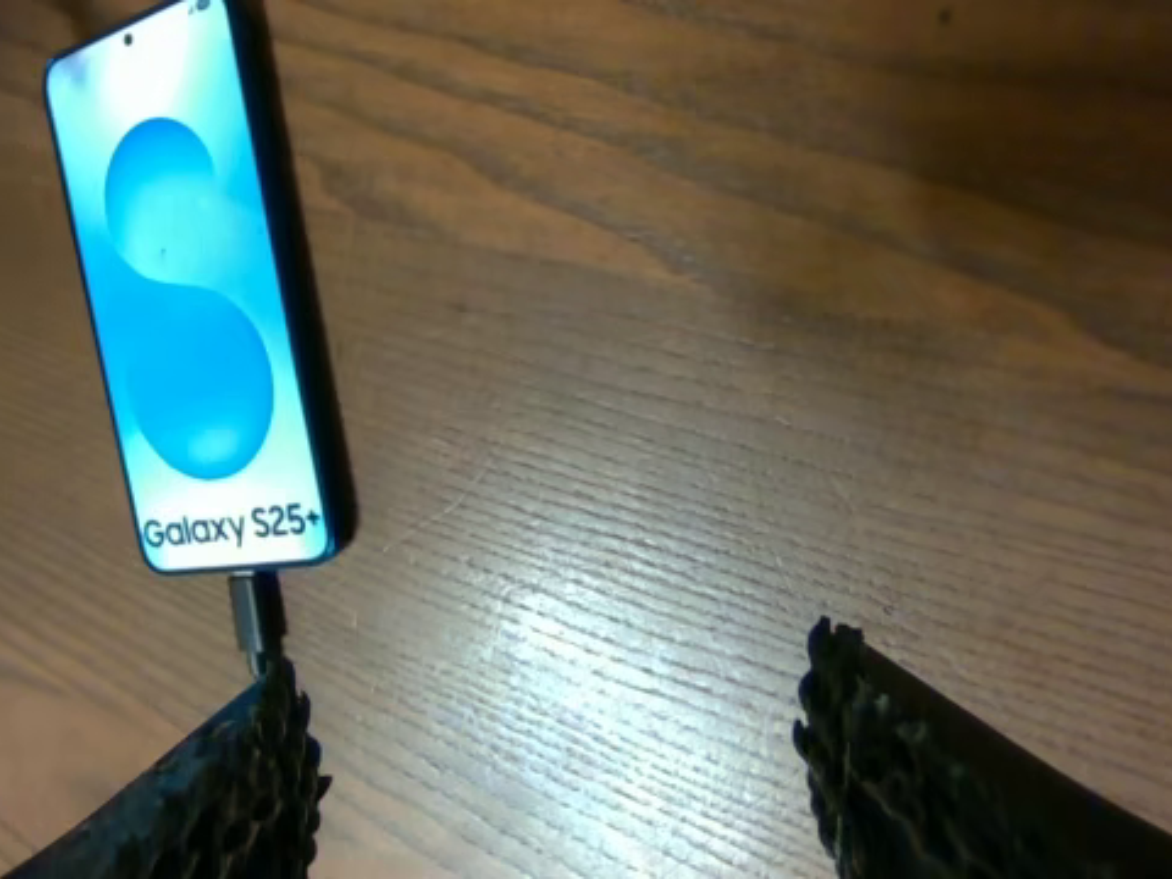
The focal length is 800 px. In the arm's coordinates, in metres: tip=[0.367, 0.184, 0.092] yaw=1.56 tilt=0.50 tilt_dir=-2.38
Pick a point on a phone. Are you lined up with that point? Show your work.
Phone: at (162, 94)
Spot straight below the gripper: (682, 553)
Error right in the picture ≈ -0.138 m
Error up in the picture ≈ 0.117 m
Picture right, in the arm's axes = (cos(yaw), sin(yaw)) = (cos(1.56), sin(1.56)) = (0.011, 1.000)
Picture up, in the arm's axes = (-sin(yaw), cos(yaw)) = (-1.000, 0.011)
Move = error right × picture right + error up × picture up = -0.138 × (0.011, 1.000) + 0.117 × (-1.000, 0.011) = (-0.119, -0.137) m
Target = tip + move = (0.367, 0.184) + (-0.119, -0.137) = (0.248, 0.047) m
Distance to move = √((-0.119)² + (-0.137)²) = 0.181 m
Lined up (within 0.02 m)? 0.181 ≥ 0.02, so no
